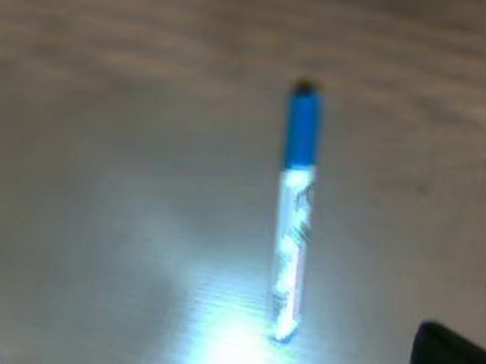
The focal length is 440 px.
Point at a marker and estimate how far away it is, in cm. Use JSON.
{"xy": [305, 107], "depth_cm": 23.0}
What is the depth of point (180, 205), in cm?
25.9
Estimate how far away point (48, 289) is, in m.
0.279
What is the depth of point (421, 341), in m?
0.090
